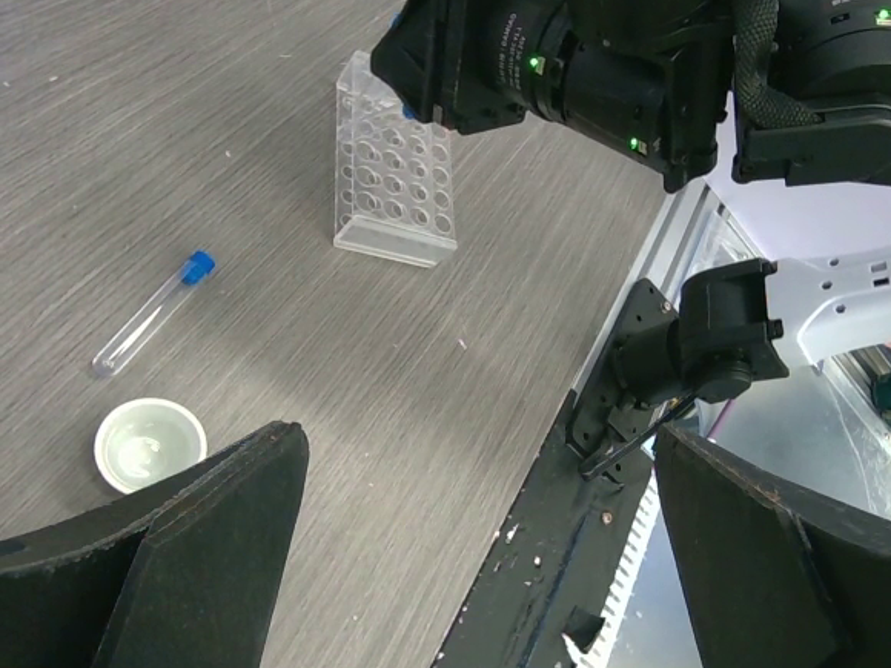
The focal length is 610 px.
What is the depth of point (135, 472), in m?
0.276
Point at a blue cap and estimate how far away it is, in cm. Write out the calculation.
Location: (200, 266)
Endpoints: (183, 281), (209, 255)
Span in the image = √((209 - 183)² + (281 - 255)²) = 37 px
Actual span ≈ 2.0 cm
Depth = focal length × actual span / span in the image = 610 × 2.0 / 37 = 33.0 cm
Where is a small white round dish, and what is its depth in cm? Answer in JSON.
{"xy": [151, 436], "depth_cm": 28.5}
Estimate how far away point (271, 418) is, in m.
0.342
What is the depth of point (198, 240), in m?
0.344
